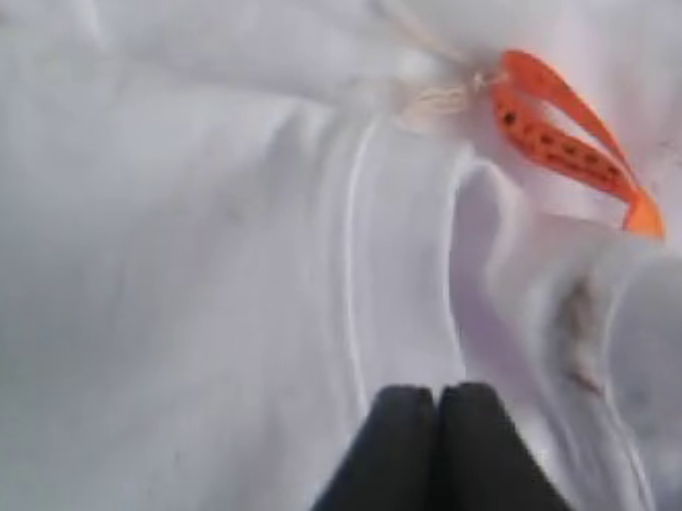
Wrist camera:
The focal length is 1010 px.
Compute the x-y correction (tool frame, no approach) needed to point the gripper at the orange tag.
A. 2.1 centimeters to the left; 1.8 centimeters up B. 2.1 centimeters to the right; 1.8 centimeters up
B

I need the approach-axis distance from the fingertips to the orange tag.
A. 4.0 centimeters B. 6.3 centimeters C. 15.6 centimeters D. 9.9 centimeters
D

